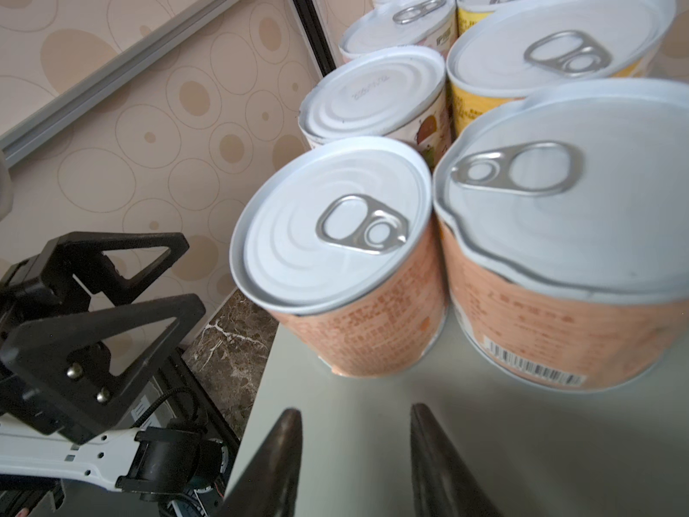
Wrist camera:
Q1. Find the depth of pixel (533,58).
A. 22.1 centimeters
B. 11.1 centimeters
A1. B

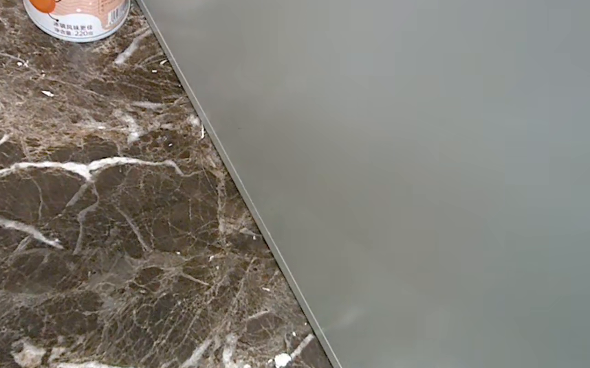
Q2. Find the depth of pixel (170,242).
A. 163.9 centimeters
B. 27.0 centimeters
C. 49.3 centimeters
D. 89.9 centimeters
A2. B

